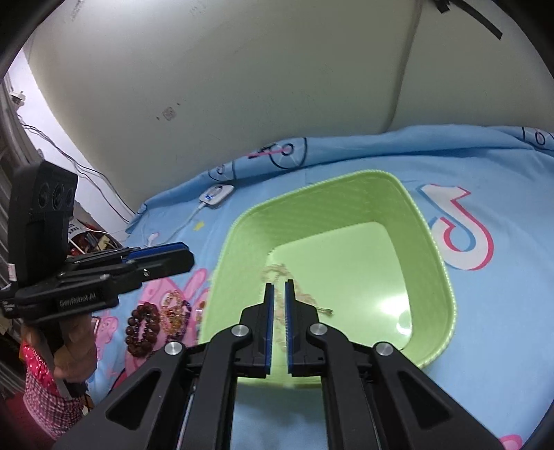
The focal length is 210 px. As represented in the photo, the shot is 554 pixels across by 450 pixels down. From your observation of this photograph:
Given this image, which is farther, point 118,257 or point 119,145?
point 119,145

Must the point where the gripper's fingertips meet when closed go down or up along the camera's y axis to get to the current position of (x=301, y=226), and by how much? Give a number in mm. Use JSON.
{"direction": "up", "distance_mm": 47}

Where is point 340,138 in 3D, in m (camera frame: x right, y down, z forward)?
(0.086, -0.135, 0.265)

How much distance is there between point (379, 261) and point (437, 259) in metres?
0.071

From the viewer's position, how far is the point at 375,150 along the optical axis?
24.3 centimetres

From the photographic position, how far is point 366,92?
0.739 feet

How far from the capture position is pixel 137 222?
0.644m

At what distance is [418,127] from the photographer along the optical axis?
0.205 meters

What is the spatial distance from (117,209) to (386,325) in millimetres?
938

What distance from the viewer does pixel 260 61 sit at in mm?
228

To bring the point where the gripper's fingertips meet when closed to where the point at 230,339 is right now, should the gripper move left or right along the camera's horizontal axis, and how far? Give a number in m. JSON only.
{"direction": "left", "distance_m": 0.019}

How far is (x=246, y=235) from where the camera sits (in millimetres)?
227

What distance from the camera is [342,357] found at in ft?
0.202

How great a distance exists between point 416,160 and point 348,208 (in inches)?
4.81

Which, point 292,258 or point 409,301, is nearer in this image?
point 409,301

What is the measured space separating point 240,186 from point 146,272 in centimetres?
30.4

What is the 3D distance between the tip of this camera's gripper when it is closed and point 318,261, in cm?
8.3

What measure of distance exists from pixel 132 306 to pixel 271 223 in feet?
1.066

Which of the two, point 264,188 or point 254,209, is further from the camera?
point 264,188

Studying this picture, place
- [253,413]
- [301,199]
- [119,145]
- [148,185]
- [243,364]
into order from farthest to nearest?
[148,185] > [119,145] > [301,199] > [253,413] > [243,364]

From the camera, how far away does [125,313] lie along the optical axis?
0.322 m

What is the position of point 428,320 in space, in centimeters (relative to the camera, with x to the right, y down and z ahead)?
(9.3, 5.3, 10.1)

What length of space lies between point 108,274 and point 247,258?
0.142 metres

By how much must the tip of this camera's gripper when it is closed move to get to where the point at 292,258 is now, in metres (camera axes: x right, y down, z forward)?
(0.013, -0.013, 0.092)

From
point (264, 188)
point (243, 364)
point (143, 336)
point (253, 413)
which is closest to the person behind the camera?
point (243, 364)

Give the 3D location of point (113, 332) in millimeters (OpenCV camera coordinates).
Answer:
(-339, 198, 303)

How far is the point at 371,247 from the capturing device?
0.184 meters
